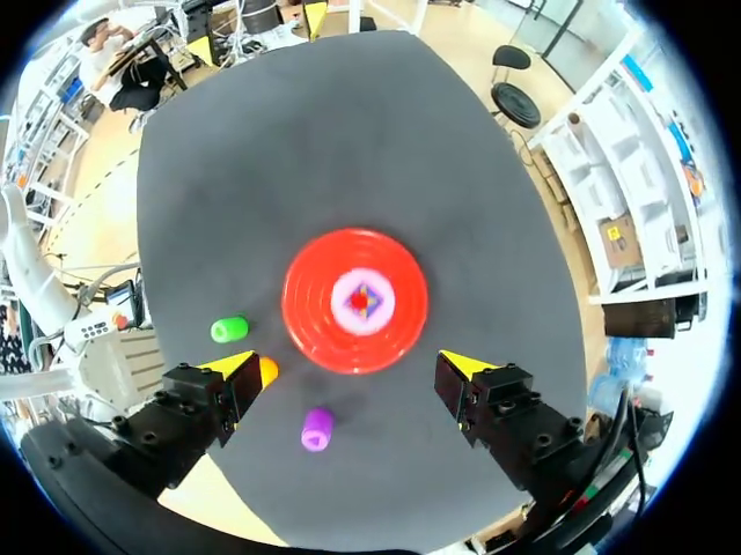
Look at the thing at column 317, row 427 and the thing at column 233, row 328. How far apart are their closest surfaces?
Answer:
Roughly 12.3 centimeters
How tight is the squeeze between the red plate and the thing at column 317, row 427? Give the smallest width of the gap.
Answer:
Roughly 6.0 centimeters
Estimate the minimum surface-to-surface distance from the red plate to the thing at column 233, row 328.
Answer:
Roughly 5.2 centimeters
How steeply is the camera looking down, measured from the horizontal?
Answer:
Roughly 83 deg
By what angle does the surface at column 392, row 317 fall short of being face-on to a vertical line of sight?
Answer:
Roughly 3 deg
